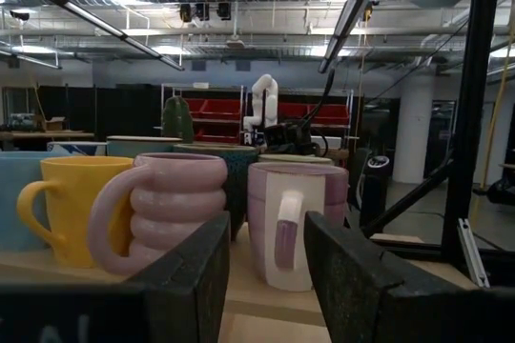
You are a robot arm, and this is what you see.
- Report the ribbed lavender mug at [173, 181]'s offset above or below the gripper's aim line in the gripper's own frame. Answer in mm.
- 38 millimeters down
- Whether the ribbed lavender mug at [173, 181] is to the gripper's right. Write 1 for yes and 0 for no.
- 0
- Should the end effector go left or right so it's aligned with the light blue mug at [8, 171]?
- left
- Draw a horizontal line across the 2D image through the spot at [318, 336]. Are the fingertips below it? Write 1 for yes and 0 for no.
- 0
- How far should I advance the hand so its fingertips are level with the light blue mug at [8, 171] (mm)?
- 176 millimeters
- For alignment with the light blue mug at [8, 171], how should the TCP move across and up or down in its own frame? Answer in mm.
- 234 millimeters left, 40 millimeters down
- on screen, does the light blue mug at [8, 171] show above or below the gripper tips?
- above
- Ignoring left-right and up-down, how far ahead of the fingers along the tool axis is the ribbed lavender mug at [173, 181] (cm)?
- 14.4 centimeters
